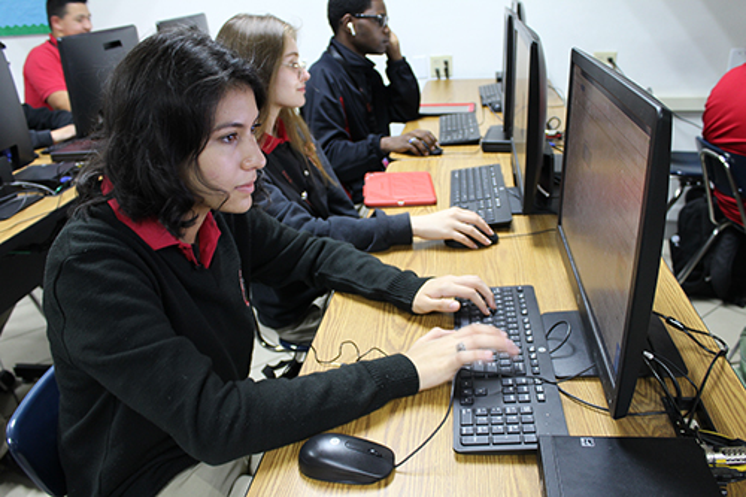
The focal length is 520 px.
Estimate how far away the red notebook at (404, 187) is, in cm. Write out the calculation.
Edges: (363, 190), (434, 189)
True size ≈ 21.1 cm
Size in pixels = √((434 − 363)² + (190 − 189)²) = 71 px
Depth = focal length × true size ÷ size in pixels = 520 × 21.1 ÷ 71 = 154.5 cm
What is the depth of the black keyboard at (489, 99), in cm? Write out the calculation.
Edges: (494, 82), (494, 112)
True size ≈ 13.8 cm
Size in pixels = 112 − 82 = 30 px
Depth = focal length × true size ÷ size in pixels = 520 × 13.8 ÷ 30 = 239.2 cm
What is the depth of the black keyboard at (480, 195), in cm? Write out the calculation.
Edges: (494, 164), (494, 227)
True size ≈ 17.2 cm
Size in pixels = 227 − 164 = 63 px
Depth = focal length × true size ÷ size in pixels = 520 × 17.2 ÷ 63 = 142.0 cm
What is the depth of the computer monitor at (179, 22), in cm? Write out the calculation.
Edges: (156, 22), (208, 24)
True size ≈ 25.8 cm
Size in pixels = √((208 − 156)² + (24 − 22)²) = 52 px
Depth = focal length × true size ÷ size in pixels = 520 × 25.8 ÷ 52 = 258.0 cm
